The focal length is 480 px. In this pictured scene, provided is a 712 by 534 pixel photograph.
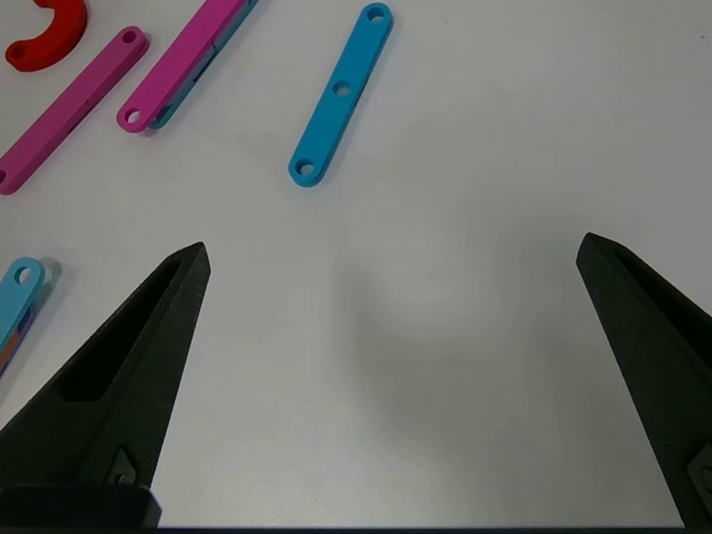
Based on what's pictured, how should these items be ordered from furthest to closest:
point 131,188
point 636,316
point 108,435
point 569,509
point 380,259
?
point 131,188, point 380,259, point 569,509, point 636,316, point 108,435

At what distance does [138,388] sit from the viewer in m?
0.083

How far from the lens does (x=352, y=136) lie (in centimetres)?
26.0

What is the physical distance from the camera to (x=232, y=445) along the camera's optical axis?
219 millimetres

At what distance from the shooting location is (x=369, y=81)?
269mm

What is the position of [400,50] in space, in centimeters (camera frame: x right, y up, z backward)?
(2.5, 12.2, -27.3)

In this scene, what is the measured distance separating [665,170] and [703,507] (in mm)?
200

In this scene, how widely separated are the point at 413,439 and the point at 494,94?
180 millimetres

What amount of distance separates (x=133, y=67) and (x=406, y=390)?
25.1 centimetres

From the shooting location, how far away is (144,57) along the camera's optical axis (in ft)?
0.971

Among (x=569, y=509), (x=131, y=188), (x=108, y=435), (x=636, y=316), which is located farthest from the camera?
(x=131, y=188)

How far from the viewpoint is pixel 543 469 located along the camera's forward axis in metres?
0.200

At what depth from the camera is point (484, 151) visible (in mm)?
247

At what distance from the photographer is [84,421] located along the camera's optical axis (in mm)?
72

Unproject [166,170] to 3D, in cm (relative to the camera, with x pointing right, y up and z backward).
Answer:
(-10.5, 5.3, -26.9)

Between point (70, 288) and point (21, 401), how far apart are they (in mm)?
60

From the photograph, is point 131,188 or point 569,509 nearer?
point 569,509

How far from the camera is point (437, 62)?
267 millimetres

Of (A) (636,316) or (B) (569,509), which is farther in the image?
(B) (569,509)

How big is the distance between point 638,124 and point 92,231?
0.955 ft

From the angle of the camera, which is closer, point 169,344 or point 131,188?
point 169,344

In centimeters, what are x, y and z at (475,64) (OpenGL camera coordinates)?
(6.5, 11.0, -26.3)

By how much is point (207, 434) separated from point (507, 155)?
19.9 centimetres
